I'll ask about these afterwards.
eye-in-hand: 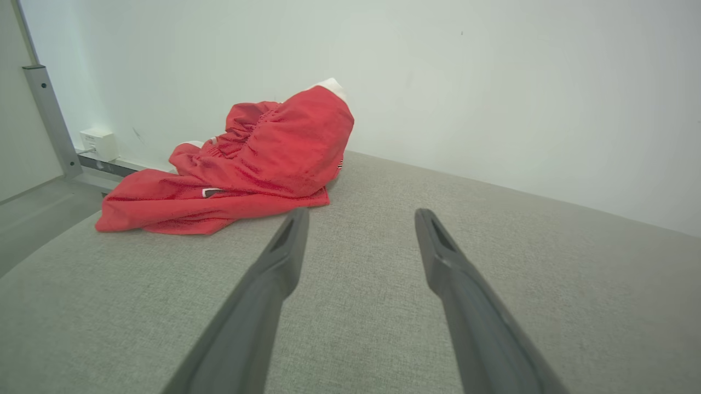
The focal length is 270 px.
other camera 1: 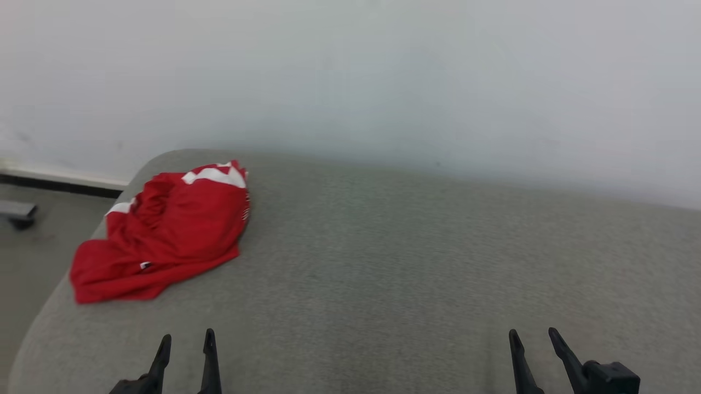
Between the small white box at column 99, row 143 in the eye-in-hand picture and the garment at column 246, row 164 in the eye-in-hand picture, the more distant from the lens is the small white box.
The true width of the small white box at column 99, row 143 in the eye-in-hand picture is 10.2 cm.
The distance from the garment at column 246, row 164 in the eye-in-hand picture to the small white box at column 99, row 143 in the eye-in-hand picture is 86.2 cm.
